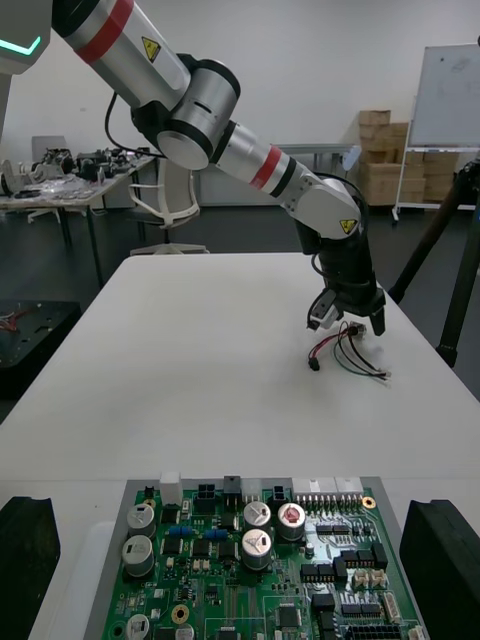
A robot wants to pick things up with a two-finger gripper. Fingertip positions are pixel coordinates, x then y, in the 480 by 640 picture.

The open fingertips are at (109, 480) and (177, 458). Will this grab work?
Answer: No

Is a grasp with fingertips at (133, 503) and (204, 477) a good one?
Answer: Yes

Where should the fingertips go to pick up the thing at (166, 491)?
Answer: [[154, 482], [191, 508]]

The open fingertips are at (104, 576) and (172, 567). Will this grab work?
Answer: Yes

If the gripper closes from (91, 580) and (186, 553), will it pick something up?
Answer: Yes

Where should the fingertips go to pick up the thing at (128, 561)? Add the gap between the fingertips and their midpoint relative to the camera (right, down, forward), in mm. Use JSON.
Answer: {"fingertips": [[93, 557], [187, 566]], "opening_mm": 59, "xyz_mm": [-58, 147, 238]}

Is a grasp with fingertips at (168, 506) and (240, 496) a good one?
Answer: No

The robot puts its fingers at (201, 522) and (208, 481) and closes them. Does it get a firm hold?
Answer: Yes

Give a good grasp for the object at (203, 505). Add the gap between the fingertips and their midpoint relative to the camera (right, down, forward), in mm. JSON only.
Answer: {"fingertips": [[201, 535], [210, 472]], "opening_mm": 51, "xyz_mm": [-20, 127, 275]}

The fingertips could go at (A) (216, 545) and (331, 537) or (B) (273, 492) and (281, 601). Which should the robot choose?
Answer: A

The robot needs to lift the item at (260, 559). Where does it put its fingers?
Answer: [[226, 547], [318, 525]]

